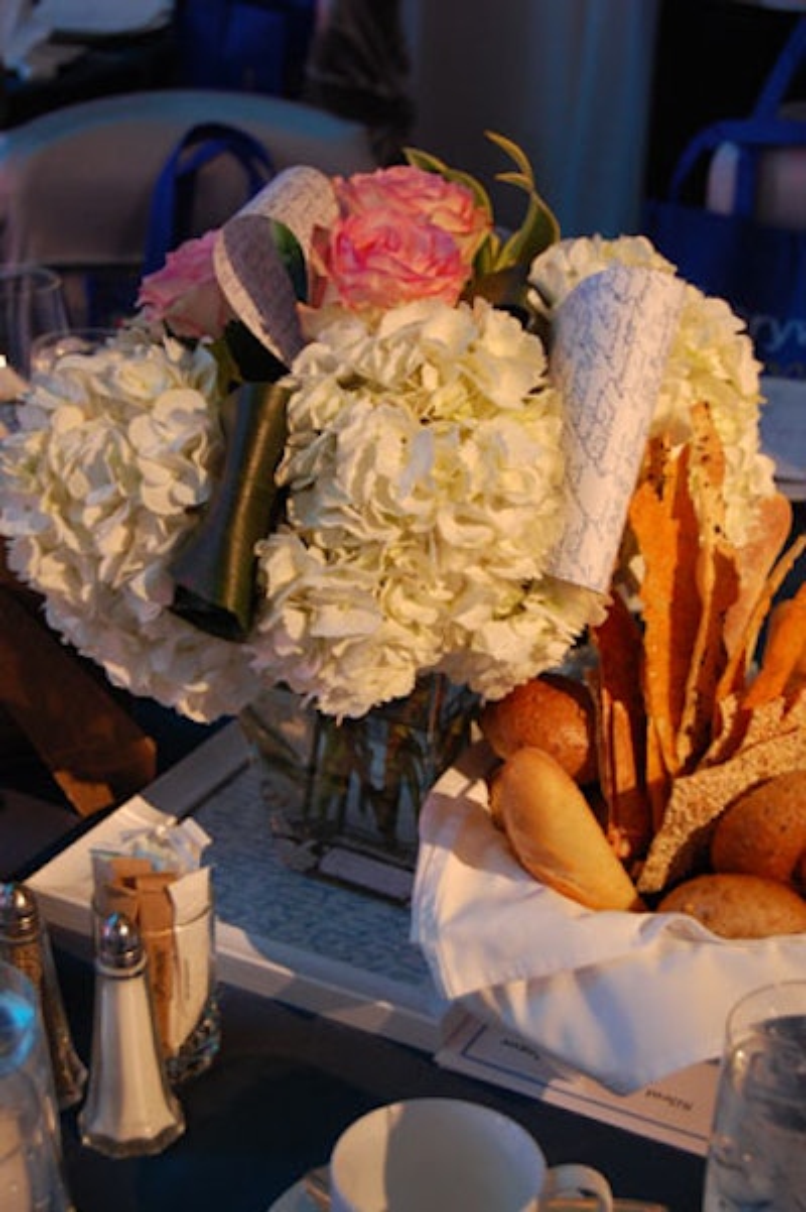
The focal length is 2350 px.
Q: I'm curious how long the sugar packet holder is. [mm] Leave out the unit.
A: 94
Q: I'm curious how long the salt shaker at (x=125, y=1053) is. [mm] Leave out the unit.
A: 104
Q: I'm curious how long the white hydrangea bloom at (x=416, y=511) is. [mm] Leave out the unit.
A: 171
